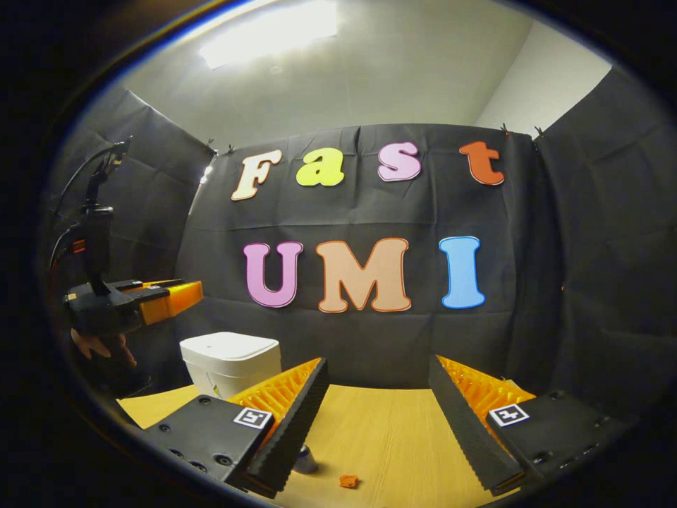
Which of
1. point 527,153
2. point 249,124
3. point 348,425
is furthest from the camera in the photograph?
point 249,124

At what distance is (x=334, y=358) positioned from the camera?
2.684 ft

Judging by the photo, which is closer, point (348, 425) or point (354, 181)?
point (348, 425)

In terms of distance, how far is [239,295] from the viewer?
38.70 inches

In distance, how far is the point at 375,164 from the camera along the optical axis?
1001 mm

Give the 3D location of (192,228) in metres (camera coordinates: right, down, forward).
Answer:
(-0.885, -0.197, 1.185)

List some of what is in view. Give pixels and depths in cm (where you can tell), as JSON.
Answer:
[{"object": "small orange crumpled scrap", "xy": [349, 480]}, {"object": "white desktop bin", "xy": [230, 362], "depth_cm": 34.9}, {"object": "wooden table", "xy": [395, 437], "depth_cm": 38.3}]

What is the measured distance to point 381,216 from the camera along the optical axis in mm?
909

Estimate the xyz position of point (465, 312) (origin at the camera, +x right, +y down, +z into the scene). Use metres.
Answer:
(0.445, 0.231, 0.710)

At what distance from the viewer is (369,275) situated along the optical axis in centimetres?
85.8

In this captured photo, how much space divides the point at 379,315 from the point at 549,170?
1140 mm

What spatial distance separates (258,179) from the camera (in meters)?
1.183

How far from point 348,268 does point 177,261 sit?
1.055 meters

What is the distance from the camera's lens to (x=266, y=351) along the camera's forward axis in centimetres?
43.6

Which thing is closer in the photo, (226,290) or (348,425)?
(348,425)

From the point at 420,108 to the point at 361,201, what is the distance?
208.7 centimetres

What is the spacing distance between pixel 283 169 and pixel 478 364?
1.354m

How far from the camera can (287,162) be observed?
1161 millimetres
